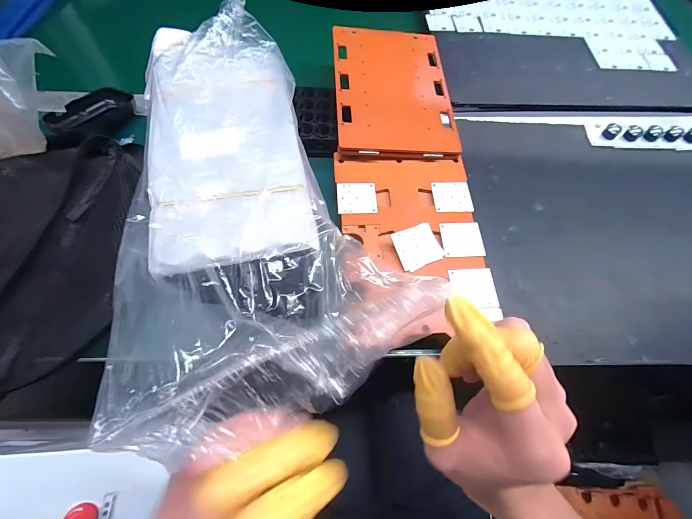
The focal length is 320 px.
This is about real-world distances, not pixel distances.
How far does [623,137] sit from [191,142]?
598mm

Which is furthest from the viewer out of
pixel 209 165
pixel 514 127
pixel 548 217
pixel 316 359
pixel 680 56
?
pixel 680 56

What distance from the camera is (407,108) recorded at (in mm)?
431

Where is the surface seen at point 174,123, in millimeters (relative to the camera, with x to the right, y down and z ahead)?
(-124, -99, 230)

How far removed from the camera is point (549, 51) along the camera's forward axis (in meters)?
0.560

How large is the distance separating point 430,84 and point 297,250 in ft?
1.270

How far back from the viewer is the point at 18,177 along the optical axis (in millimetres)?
354

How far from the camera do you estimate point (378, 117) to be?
41.9 cm

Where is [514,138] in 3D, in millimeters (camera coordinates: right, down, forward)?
(262, -188, 493)

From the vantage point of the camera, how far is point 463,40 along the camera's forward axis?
0.549m

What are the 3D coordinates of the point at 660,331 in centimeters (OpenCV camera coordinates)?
(37.3, 8.5, 37.7)

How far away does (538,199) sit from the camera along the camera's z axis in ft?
1.425

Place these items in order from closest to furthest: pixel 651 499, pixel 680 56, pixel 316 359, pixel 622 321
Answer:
pixel 316 359, pixel 622 321, pixel 680 56, pixel 651 499

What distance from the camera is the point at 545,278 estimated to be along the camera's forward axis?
38.6 centimetres

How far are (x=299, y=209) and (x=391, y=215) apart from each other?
0.189 meters

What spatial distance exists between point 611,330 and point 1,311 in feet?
2.150

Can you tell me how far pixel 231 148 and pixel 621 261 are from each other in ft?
1.515

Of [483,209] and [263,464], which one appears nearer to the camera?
[263,464]

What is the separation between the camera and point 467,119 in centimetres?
49.6

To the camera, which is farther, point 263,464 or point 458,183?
point 458,183

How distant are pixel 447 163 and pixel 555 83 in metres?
0.292

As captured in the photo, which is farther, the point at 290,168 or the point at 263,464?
the point at 290,168

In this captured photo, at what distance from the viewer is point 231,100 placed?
240 mm
